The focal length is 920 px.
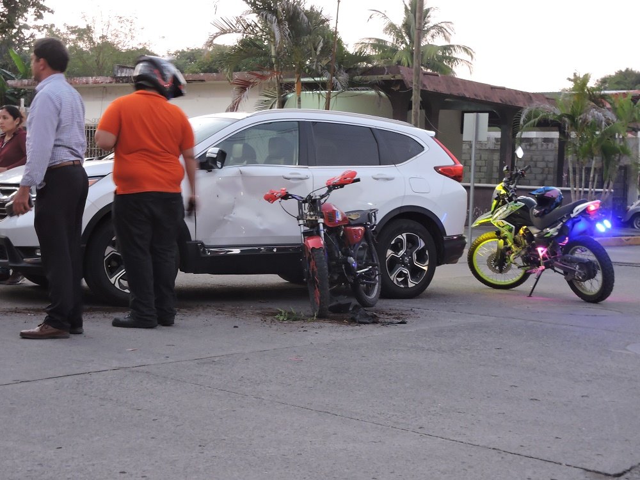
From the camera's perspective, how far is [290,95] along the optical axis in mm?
21391

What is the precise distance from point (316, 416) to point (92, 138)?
1998 cm

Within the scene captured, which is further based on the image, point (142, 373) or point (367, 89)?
point (367, 89)

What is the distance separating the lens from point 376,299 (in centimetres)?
828

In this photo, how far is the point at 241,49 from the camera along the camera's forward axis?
20297 mm

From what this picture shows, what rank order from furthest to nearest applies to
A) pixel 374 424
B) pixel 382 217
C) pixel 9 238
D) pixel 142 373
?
pixel 382 217 → pixel 9 238 → pixel 142 373 → pixel 374 424

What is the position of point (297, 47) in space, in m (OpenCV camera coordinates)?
(-0.50, -4.23, 20.17)

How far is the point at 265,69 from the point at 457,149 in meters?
9.15

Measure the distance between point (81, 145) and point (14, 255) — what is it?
1.68 metres

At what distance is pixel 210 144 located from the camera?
8.24 meters

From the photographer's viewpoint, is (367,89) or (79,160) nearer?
(79,160)

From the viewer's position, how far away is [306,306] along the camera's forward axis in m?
8.64

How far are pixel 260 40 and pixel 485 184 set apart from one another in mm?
11674

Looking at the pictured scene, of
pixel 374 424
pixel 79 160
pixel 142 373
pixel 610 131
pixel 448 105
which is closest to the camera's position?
pixel 374 424

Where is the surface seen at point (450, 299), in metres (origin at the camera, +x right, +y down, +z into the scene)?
(1.36, 0.62, 9.56)

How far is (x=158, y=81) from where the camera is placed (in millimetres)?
6812

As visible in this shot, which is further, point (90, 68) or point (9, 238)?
point (90, 68)

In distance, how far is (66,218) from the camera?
6.23 m

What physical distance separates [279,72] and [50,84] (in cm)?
1448

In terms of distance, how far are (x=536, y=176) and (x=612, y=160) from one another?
1204 cm

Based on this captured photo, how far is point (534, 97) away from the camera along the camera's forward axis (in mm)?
26062

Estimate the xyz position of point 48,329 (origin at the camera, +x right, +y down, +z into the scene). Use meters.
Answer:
(-1.83, 0.60, 6.19)

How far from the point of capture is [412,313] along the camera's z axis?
27.0 ft
